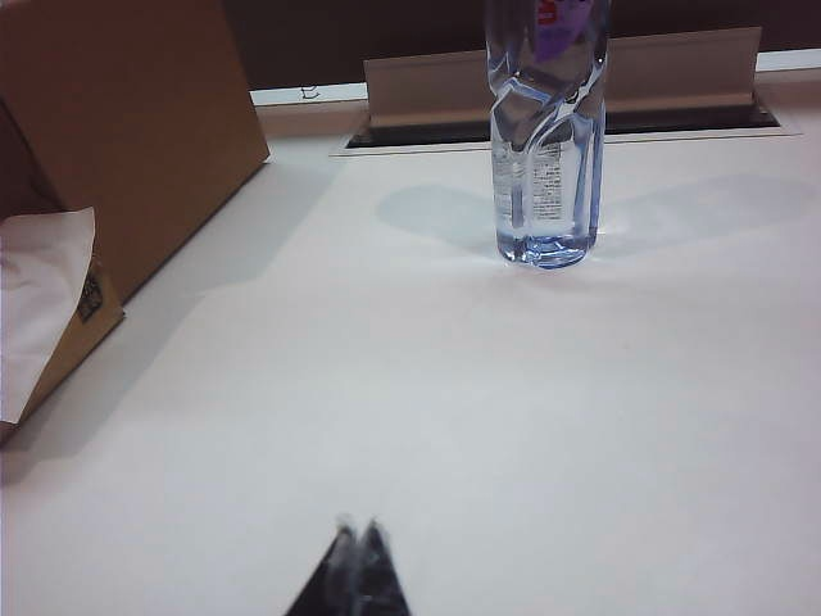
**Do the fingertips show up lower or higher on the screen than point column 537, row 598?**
higher

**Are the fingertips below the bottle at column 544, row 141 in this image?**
yes

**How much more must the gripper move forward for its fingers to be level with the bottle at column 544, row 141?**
~25.1 centimetres

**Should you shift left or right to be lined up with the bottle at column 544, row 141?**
right

